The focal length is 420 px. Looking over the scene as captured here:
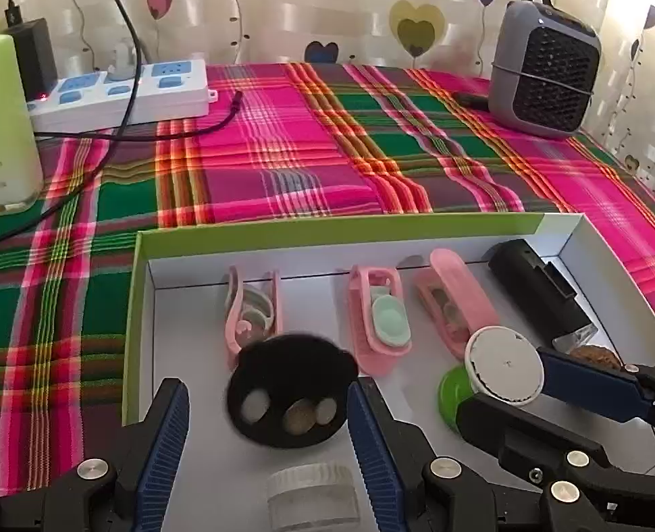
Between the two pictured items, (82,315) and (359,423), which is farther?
(82,315)

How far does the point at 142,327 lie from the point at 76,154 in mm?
185

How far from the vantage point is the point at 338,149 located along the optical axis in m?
0.286

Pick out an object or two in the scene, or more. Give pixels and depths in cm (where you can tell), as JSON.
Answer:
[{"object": "small black dish", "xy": [292, 397], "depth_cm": 12.8}, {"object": "wide flat box", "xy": [139, 310], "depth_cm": 13.6}, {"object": "bright checked cloth", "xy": [267, 147], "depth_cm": 27.1}, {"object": "white power strip", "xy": [125, 93], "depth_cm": 26.9}, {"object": "small clear jar", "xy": [313, 501]}]

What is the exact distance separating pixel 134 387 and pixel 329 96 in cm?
31.3

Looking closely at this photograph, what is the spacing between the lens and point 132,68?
290mm

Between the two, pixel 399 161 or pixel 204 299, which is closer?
pixel 204 299

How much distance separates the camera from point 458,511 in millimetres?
65

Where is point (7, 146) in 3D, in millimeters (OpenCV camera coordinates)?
(-175, -70, 174)

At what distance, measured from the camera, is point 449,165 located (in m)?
0.292

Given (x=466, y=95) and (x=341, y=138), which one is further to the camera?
(x=466, y=95)

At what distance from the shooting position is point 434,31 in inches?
17.90

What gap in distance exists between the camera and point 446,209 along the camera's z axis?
249mm

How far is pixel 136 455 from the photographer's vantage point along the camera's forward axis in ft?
0.247

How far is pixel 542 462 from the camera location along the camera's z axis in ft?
0.323

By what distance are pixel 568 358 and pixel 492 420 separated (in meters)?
0.060

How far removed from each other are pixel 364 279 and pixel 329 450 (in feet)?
0.225

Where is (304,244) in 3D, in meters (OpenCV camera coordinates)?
(-0.010, -0.009, 0.177)
